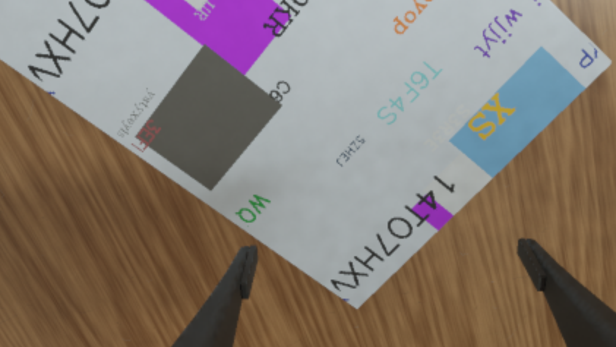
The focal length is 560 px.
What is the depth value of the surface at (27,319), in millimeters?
319 millimeters

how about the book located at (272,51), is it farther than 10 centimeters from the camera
Yes

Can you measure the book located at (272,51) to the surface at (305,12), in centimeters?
2.2 centimeters

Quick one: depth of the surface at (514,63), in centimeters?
23.4 centimeters

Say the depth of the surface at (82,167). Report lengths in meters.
0.279 meters

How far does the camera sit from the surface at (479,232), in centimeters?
28.0 centimeters

